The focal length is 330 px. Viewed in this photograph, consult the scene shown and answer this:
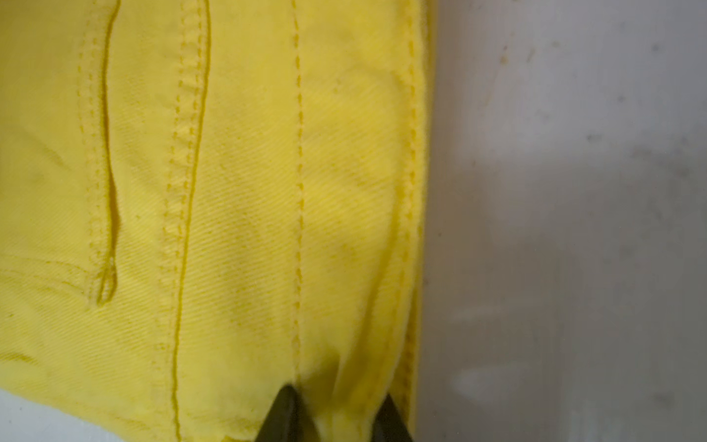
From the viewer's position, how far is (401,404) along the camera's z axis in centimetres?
8.9

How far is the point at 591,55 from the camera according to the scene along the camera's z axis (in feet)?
0.283

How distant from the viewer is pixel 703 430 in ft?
0.269

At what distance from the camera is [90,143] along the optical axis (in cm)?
10.2

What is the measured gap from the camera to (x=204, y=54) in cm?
9.2

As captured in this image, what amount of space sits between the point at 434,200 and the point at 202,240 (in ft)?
0.220

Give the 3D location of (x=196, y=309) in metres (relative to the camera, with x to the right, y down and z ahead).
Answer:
(-0.046, 0.024, 0.095)

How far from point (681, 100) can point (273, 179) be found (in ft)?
0.322

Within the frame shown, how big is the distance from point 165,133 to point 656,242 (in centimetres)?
13.0

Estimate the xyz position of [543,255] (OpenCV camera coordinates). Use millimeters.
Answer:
(49, 8, 90)

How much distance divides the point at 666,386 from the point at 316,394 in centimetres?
8.3

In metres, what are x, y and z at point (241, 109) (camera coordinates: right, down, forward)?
(-0.031, -0.029, 0.090)

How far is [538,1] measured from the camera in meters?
0.089

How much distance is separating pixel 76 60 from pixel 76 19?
0.014 metres

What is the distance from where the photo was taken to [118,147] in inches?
3.91

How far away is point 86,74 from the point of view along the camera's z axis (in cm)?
10.2

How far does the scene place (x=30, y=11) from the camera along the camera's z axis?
0.112 metres
